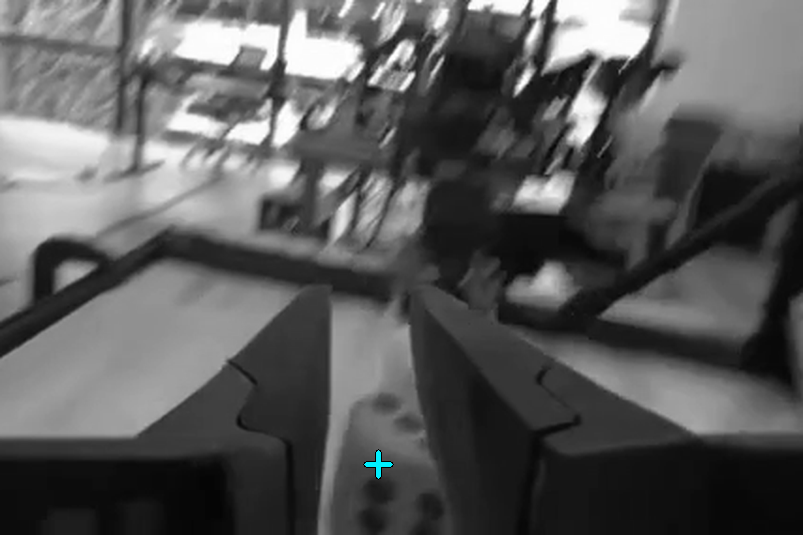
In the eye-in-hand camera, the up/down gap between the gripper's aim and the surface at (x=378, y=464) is 18.7 centimeters down.
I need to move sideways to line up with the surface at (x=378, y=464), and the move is 2.0 centimeters to the right.
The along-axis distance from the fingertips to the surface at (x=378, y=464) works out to 16.1 centimeters.
